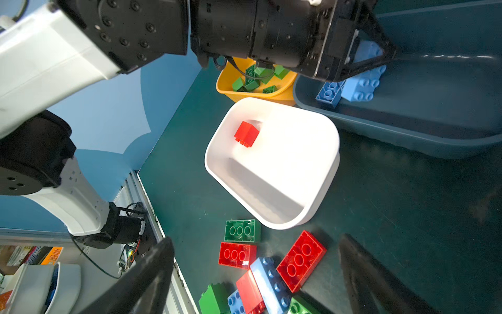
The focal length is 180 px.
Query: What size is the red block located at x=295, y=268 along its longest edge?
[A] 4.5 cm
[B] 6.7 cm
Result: B
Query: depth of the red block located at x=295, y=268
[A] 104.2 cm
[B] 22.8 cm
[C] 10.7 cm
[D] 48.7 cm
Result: B
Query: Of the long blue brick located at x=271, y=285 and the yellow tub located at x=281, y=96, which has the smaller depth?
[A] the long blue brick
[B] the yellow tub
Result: A
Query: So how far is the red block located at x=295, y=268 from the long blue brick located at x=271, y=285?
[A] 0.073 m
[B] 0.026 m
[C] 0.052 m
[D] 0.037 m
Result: D
